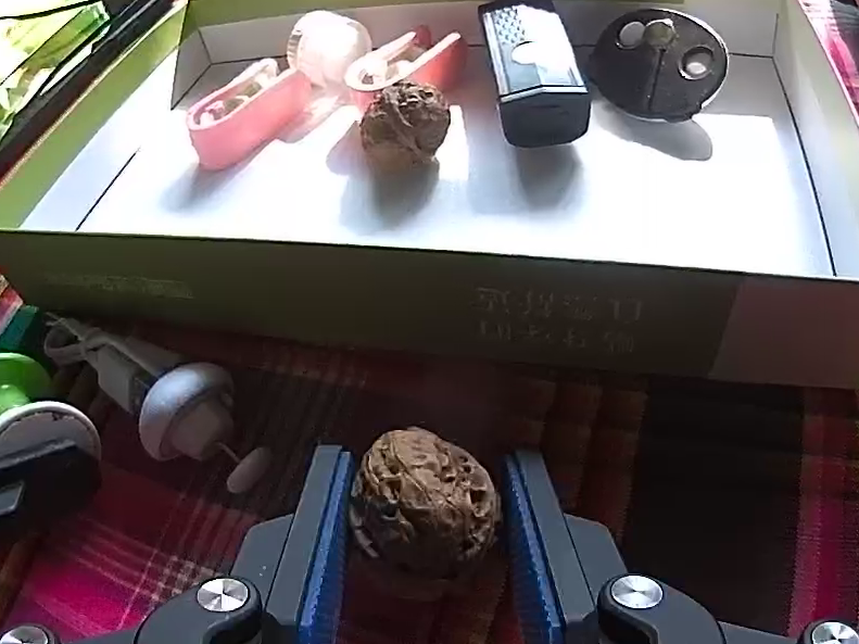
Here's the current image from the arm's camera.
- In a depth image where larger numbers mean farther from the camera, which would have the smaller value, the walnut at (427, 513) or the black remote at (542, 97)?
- The walnut
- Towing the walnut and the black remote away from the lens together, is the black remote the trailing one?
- No
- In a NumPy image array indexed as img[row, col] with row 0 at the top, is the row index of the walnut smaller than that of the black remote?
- No
